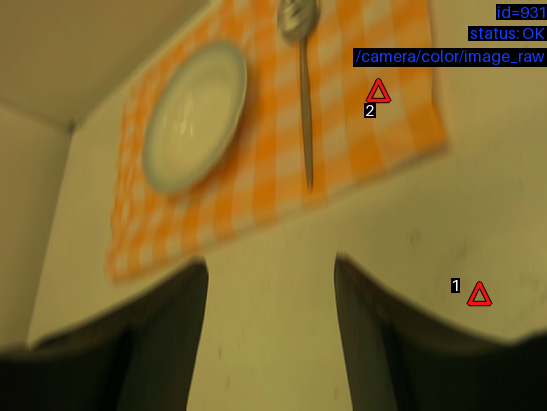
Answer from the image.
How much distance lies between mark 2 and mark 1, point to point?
around 157 millimeters
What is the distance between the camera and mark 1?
around 208 millimeters
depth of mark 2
around 279 millimeters
